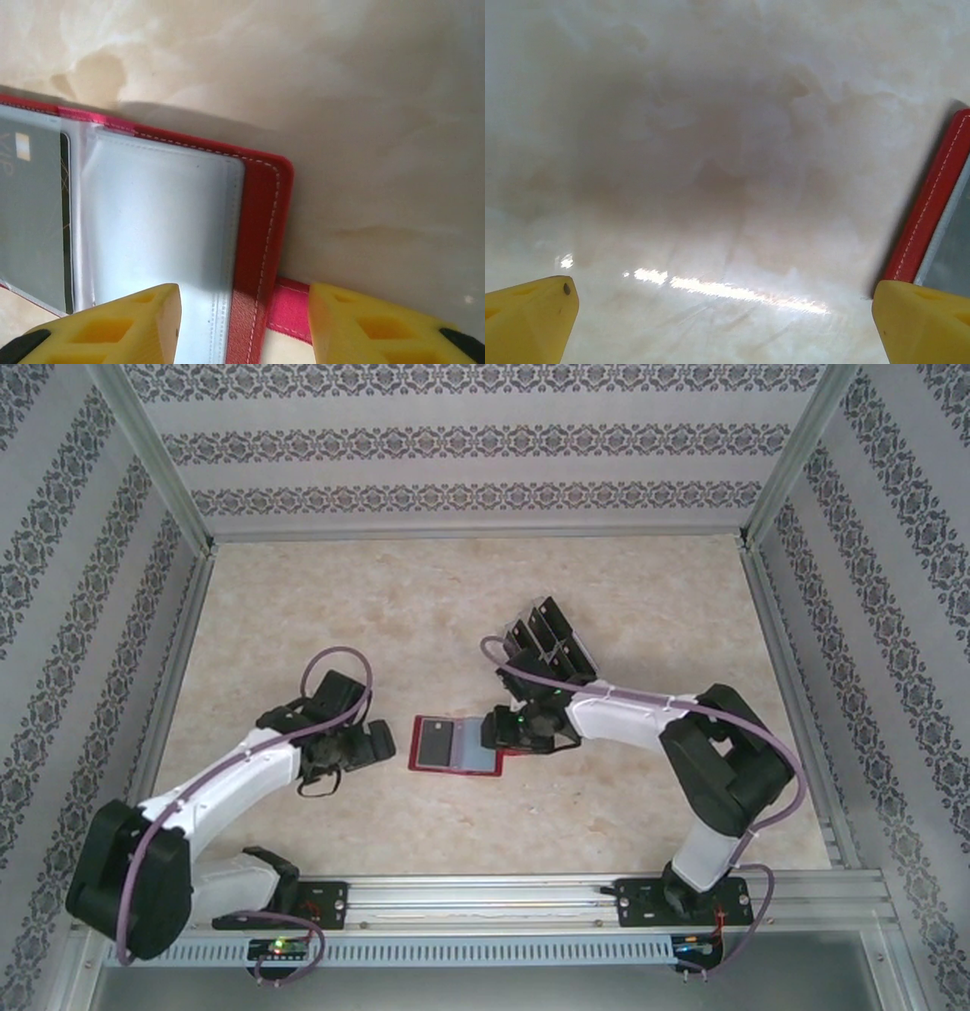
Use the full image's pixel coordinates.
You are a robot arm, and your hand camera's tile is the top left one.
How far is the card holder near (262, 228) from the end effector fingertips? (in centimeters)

2.2 cm.

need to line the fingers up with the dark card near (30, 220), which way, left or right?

Left.

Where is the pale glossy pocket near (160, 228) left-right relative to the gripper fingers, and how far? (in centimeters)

Left: 3.0 cm.

